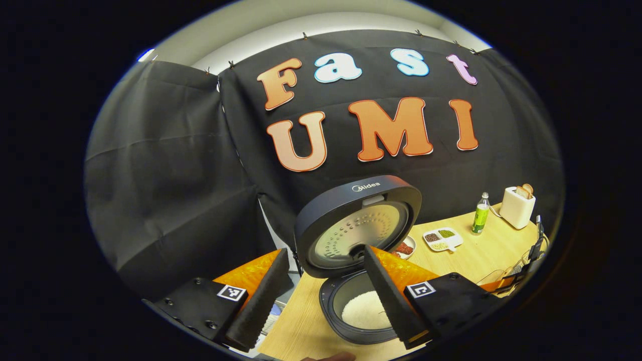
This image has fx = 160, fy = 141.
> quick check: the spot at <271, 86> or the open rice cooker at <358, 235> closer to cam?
open rice cooker at <358, 235>
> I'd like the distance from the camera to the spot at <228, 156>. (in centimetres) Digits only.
82.7
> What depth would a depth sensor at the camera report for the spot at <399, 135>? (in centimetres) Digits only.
65.4
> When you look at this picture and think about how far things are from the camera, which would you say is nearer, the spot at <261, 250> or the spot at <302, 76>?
spot at <302, 76>
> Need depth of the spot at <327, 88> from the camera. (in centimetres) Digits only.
69.2
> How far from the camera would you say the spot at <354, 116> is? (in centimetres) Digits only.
69.3
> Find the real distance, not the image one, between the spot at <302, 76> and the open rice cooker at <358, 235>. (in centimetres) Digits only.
90.3
